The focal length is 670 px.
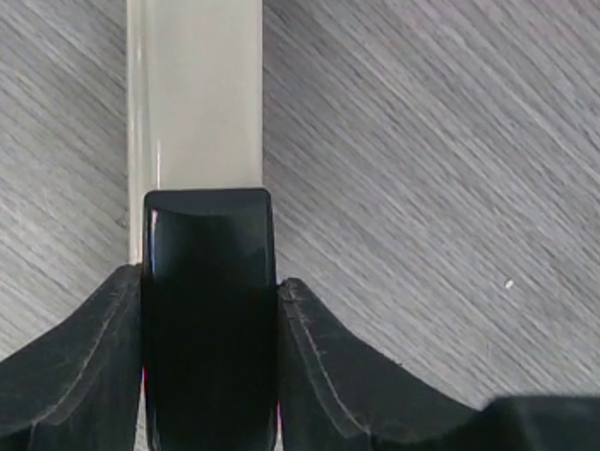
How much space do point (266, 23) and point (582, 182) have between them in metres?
0.102

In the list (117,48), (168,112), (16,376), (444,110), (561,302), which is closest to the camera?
(16,376)

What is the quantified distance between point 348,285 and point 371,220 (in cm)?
2.0

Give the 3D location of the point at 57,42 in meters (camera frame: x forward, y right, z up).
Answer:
(0.164, -0.062, 0.047)

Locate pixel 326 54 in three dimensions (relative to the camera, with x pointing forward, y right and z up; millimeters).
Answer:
(178, 7, 45)

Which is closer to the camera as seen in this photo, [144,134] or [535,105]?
[144,134]

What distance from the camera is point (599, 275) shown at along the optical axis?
0.694ft

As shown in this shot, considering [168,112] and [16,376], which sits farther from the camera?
[168,112]

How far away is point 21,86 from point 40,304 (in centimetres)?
6.0

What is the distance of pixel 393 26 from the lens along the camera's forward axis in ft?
0.589

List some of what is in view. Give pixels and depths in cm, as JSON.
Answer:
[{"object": "long beige bar", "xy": [198, 54], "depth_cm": 13.2}]

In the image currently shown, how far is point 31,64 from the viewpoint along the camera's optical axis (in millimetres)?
164

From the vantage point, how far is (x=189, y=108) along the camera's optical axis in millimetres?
132

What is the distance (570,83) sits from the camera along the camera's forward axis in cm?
19.3

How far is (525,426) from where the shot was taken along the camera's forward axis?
0.039 m

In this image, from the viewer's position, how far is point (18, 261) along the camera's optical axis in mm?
177

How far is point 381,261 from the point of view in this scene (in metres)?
0.197

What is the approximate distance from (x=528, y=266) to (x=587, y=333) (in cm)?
3.1
